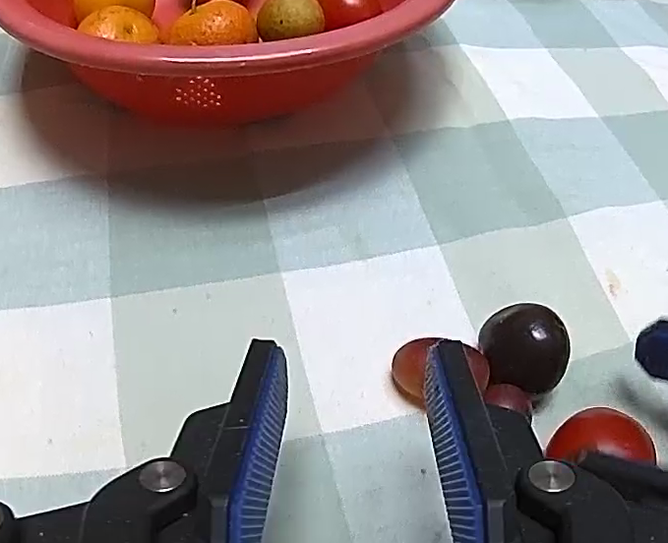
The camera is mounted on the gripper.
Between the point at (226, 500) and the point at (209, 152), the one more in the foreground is the point at (226, 500).
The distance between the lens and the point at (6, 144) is 210 mm.
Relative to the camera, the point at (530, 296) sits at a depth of 195 mm.
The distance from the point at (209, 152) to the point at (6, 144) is 83 mm.
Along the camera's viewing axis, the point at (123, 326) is 174 mm out.
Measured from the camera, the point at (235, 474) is 86 mm away.
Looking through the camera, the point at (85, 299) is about 177 mm away.
